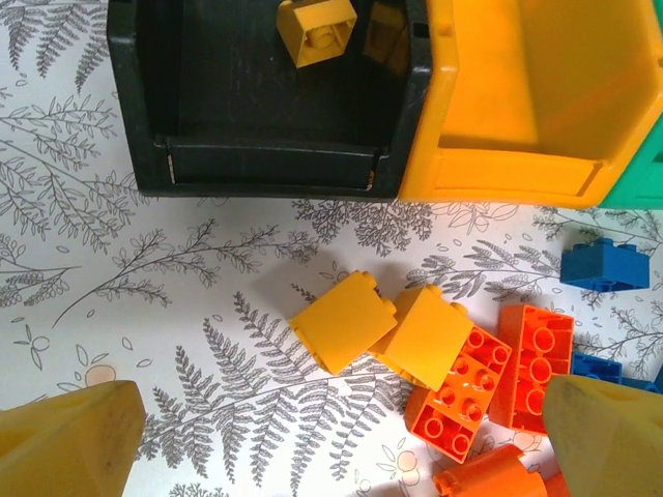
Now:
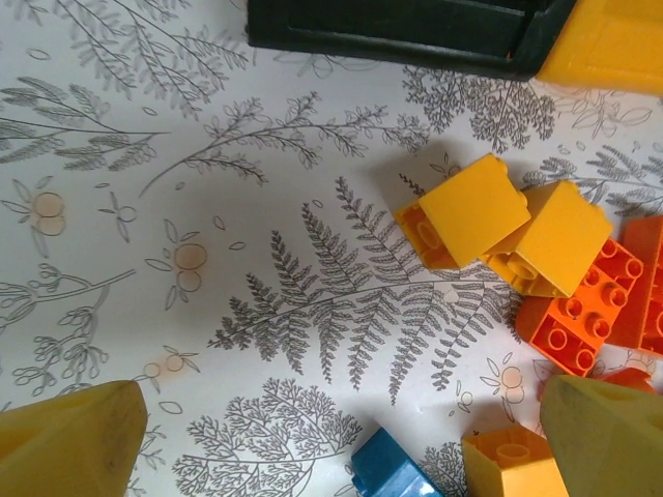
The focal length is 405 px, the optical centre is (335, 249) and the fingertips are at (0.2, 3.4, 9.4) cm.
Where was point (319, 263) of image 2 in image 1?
[220, 372]
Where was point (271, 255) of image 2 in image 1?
[176, 368]
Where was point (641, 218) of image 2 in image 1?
[513, 304]
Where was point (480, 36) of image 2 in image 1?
[339, 175]
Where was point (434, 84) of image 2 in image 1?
[320, 201]
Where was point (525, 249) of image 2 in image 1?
[393, 351]
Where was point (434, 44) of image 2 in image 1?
[300, 183]
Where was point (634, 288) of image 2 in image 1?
[504, 371]
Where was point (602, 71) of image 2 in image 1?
[451, 191]
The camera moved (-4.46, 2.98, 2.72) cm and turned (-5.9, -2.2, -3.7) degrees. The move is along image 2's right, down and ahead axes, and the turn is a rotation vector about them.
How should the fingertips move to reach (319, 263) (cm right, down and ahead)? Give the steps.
Same point in image 1: (220, 372)
Lens distortion: small
Without the rotation = (220, 372) rotated by (5.9, 2.2, 3.7) degrees = (233, 320)
Disparity in x = 233 - 319 = -86 px
Pixels from centre = 233 - 335 = -102 px
Depth = (focal length * move right - pixels from centre * move ahead) / disparity = (405 * (-4.46) - (-102) * 2.72) / (-86) = (-1806.3 - (-277.44)) / (-86) = -1528.86 / (-86) = 17.8 cm
Right of the camera = (x - centre x) * depth / focal length = (319 - 335) * 17.8 / 405 = -0.7 cm
Down from the camera = (y - centre y) * depth / focal length = (263 - 249) * 17.8 / 405 = 0.6 cm
From the fingertips = (right, down, depth) - fingertips = (-0.7, 0.6, 17.8) - (0.2, 3.4, 9.4) = (-0.9, -2.8, 8.4) cm
If I closed now, would that point be between the fingertips? no
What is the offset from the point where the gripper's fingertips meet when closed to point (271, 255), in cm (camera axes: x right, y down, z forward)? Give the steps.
Same point in image 1: (176, 368)
Lens distortion: small
Without the rotation = (176, 368) rotated by (5.9, 2.2, 3.7) degrees = (191, 313)
Disparity in x = 191 - 271 = -80 px
Pixels from centre = 191 - 335 = -144 px
Depth = (focal length * move right - pixels from centre * move ahead) / disparity = (405 * (-4.46) - (-144) * 2.72) / (-80) = (-1806.3 - (-391.68)) / (-80) = -1414.62 / (-80) = 17.7 cm
Right of the camera = (x - centre x) * depth / focal length = (271 - 335) * 17.7 / 405 = -2.8 cm
Down from the camera = (y - centre y) * depth / focal length = (255 - 249) * 17.7 / 405 = 0.3 cm
From the fingertips = (right, down, depth) - fingertips = (-2.8, 0.3, 17.7) - (0.2, 3.4, 9.4) = (-3.0, -3.1, 8.3) cm
If I closed now, would that point be between the fingertips? no
